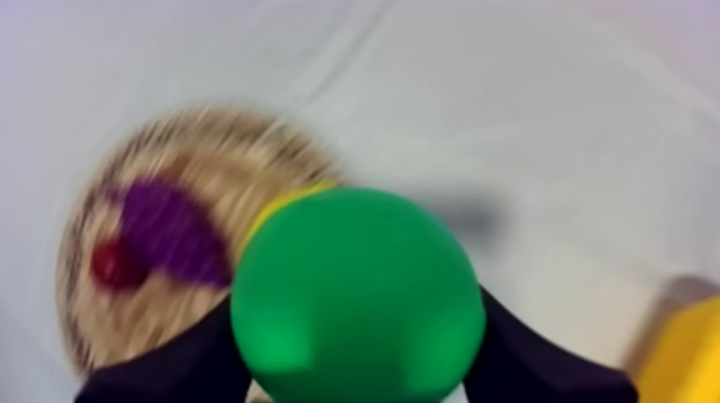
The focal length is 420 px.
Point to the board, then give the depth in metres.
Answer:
(94,312), 0.318 metres

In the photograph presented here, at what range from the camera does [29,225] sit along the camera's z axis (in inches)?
13.42

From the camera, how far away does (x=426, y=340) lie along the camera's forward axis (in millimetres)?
88

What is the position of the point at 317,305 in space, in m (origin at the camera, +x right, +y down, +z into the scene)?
(-0.009, 0.022, 0.089)

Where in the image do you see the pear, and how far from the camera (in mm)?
[355,296], 89 mm

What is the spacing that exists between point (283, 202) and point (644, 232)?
0.320 meters

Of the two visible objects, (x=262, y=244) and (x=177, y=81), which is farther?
(x=177, y=81)

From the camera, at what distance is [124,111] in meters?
0.361

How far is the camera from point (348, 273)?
0.091m

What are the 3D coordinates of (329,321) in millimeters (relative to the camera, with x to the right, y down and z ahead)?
(-7, 26, 87)

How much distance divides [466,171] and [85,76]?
1.328 feet

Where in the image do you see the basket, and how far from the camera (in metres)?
(253, 136), 0.342 metres

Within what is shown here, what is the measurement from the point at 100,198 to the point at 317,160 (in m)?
0.213

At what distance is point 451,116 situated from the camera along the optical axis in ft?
1.134

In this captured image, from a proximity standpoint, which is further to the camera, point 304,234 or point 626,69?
point 626,69

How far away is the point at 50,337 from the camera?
31.7 cm

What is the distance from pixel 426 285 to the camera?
3.63 inches

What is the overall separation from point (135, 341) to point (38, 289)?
0.441ft

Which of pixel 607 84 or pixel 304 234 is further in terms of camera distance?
pixel 607 84

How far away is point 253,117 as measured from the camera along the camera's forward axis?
0.346 m
